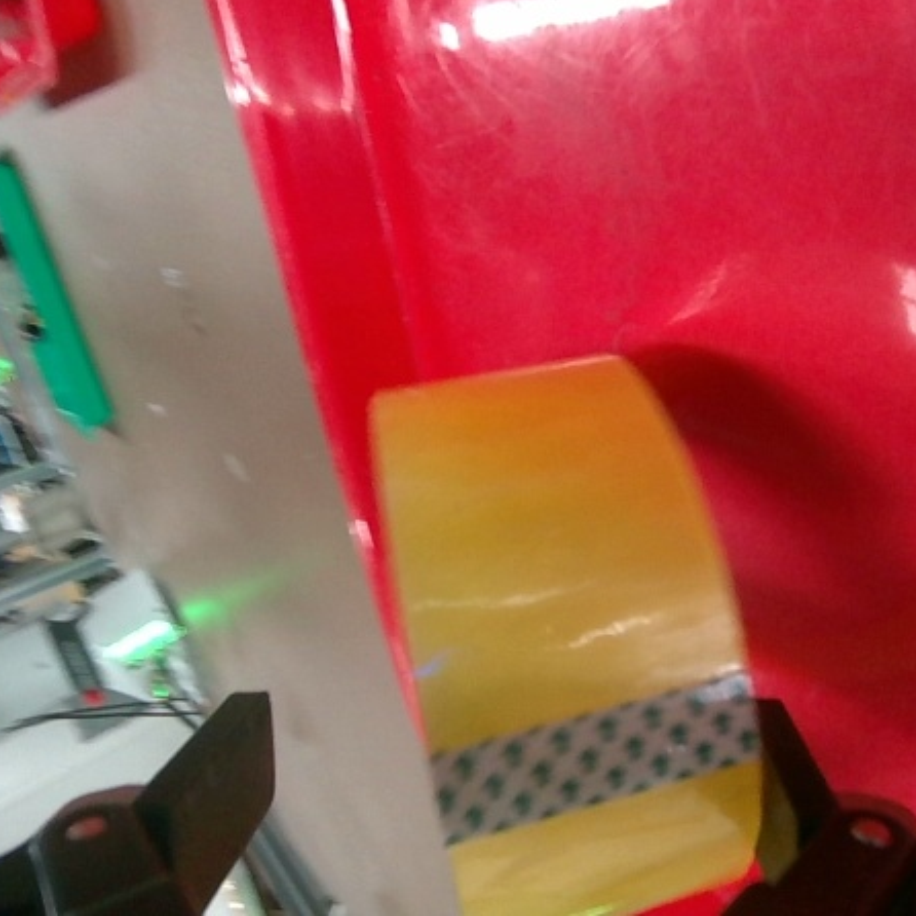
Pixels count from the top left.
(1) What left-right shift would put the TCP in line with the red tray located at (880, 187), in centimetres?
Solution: 5.9 centimeters to the right, approximately.
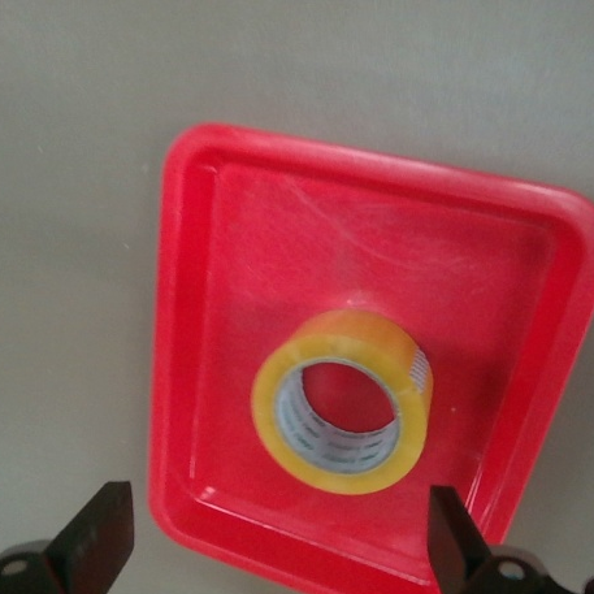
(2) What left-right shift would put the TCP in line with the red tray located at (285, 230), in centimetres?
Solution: 1.0 centimeters to the left, approximately.
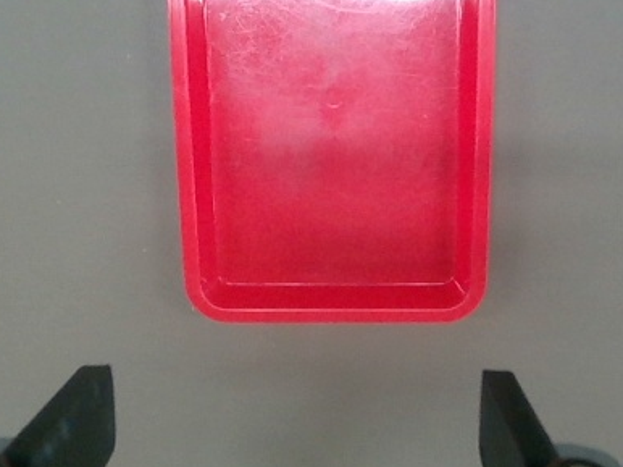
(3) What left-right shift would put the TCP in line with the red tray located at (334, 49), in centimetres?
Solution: 0.6 centimeters to the right, approximately.
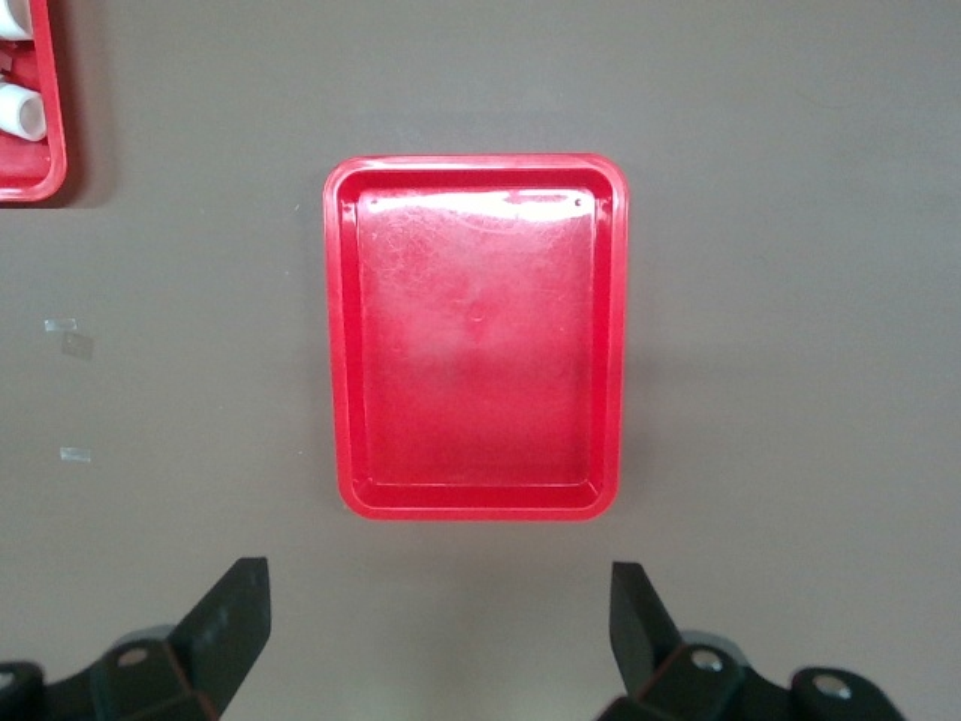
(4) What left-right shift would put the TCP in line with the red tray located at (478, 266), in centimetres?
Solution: 0.9 centimeters to the right, approximately.
